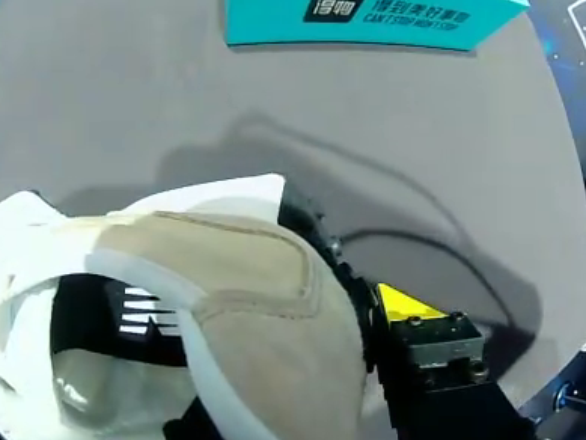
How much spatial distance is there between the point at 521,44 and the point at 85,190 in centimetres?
73.7

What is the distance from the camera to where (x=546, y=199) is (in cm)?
40.7

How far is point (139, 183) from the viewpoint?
0.978ft

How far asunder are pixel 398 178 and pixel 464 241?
4.94 inches

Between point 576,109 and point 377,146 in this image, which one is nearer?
point 377,146

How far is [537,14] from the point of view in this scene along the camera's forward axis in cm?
158.6

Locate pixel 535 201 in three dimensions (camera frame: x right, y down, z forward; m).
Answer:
(0.380, -0.017, 0.400)

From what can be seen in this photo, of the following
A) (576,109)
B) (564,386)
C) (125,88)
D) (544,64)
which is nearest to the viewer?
(125,88)

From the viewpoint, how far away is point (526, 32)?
43.5cm

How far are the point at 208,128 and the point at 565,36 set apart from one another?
10.237 ft

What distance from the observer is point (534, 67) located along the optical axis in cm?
42.8

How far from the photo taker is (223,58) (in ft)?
1.05

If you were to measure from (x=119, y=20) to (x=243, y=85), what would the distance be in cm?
19.2

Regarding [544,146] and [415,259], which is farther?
[544,146]

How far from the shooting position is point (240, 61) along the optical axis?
0.32m

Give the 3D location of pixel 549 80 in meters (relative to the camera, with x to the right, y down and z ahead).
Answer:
(0.502, -0.264, 0.436)

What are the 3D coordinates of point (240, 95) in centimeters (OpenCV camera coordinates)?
(-6.0, -13.1, 32.2)

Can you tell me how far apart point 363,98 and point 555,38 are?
8.824 ft

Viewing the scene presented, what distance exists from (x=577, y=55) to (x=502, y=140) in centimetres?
282.0

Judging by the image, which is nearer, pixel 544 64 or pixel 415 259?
pixel 415 259

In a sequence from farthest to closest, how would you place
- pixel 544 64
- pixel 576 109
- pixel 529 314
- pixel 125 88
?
pixel 576 109 → pixel 544 64 → pixel 529 314 → pixel 125 88

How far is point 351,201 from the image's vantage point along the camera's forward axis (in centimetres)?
34.0

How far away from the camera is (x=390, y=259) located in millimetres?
344
